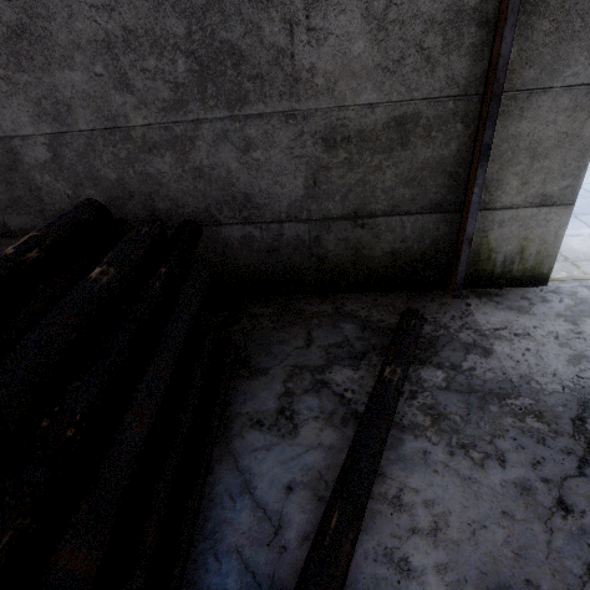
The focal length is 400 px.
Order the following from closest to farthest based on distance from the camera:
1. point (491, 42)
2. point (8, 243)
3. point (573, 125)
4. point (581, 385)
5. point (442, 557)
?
point (442, 557) < point (581, 385) < point (491, 42) < point (573, 125) < point (8, 243)

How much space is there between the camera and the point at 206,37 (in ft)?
15.3

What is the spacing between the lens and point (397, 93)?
4870 mm

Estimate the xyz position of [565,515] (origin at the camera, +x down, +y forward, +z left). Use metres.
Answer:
(1.72, 3.01, -2.09)

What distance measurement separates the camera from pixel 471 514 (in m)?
3.05

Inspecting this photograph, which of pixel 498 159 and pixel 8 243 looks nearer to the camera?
pixel 498 159

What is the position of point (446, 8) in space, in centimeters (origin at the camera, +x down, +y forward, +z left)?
(-290, 448, -153)

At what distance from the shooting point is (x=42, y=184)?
5.55 meters

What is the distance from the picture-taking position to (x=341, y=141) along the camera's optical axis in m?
5.13

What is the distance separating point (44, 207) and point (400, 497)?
590 cm

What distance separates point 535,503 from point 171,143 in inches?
214

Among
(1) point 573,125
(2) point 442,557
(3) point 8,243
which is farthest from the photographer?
(3) point 8,243

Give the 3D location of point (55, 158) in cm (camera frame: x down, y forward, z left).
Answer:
(-178, 537, 319)

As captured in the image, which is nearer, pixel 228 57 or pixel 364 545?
pixel 364 545

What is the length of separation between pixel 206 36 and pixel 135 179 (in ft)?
6.28

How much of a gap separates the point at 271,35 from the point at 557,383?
483cm

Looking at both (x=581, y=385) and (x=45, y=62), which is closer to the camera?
(x=581, y=385)

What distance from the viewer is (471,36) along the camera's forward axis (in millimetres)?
4591

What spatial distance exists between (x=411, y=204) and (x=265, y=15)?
107 inches

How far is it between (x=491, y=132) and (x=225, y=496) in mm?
4762

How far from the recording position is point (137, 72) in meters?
4.86

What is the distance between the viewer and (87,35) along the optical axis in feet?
15.4

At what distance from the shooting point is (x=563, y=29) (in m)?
4.54
